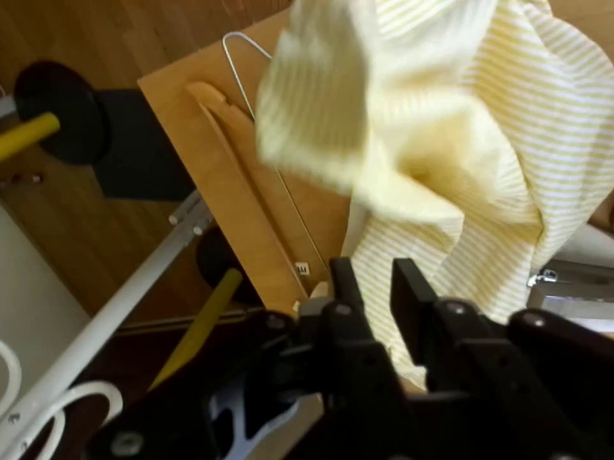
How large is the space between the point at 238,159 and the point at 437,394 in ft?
1.628

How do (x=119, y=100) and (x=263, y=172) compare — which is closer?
(x=263, y=172)

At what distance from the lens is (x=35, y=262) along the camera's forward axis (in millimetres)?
2069

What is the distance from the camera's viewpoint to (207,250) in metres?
1.660

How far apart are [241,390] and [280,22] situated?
43.5cm

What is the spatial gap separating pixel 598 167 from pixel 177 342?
174.6 cm

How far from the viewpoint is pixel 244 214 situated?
615mm

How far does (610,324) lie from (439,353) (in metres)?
0.452

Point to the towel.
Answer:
[420,128]

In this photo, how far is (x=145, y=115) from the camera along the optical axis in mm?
1488

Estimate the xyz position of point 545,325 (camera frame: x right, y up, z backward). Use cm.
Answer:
(5.9, -2.4, -11.9)

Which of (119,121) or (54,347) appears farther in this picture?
(54,347)

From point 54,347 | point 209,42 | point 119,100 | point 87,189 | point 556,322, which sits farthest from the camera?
point 54,347

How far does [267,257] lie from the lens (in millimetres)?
644

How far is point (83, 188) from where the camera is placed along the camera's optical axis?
176.4 centimetres

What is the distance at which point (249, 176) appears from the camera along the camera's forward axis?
1.901 feet

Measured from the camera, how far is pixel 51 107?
1.560 metres

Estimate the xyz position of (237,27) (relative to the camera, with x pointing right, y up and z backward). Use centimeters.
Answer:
(-18.7, 54.2, -125.3)
